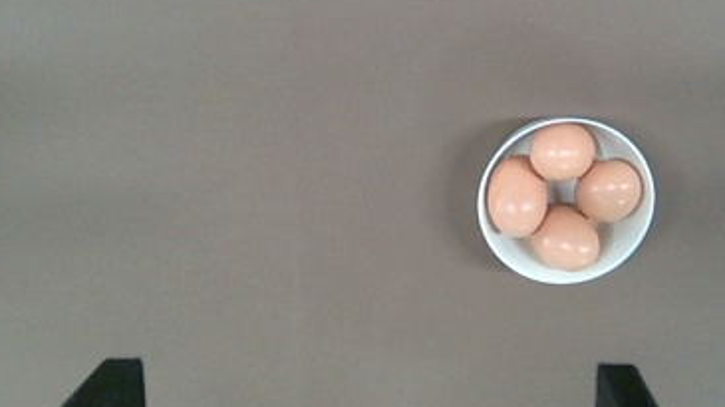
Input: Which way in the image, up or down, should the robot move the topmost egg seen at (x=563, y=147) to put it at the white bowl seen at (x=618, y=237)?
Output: down
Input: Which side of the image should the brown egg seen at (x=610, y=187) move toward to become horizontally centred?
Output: left
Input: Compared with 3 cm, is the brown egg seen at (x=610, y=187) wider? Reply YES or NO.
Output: YES
